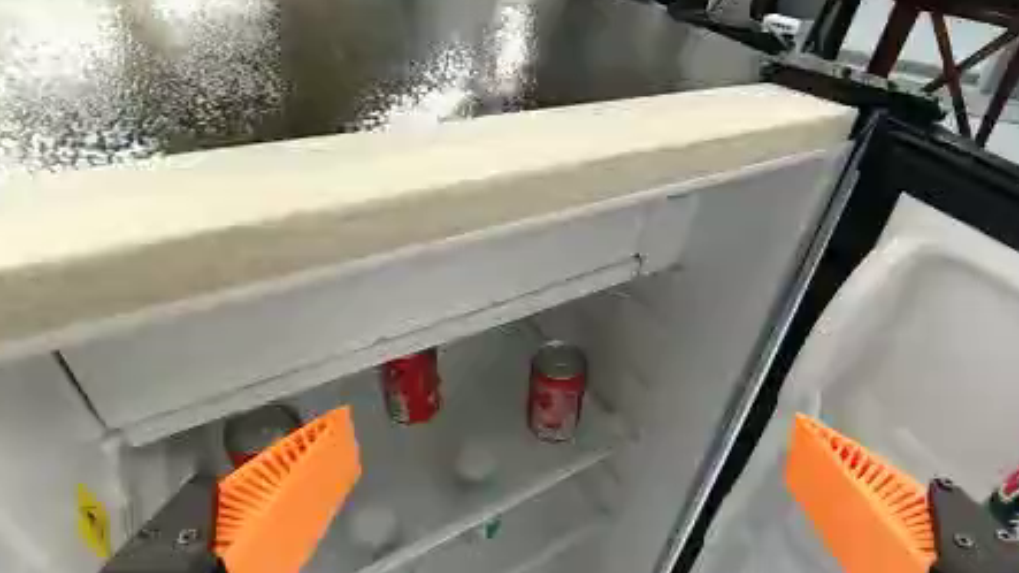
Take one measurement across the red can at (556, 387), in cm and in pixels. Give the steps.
Actual span ≈ 10.6 cm
Opposite edges: (552, 441), (561, 342)
Apparent span = sqrt((561 - 552)^2 + (441 - 342)^2) = 99 px
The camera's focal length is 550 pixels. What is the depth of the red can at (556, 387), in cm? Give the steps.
Distance = focal length * actual span / apparent span = 550 * 10.6 / 99 = 58.9 cm
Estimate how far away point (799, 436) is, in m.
0.175
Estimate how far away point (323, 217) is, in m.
0.168
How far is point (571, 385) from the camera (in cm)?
53.5
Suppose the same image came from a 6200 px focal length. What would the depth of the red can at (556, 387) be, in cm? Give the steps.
Distance = focal length * actual span / apparent span = 6200 * 10.6 / 99 = 663.8 cm
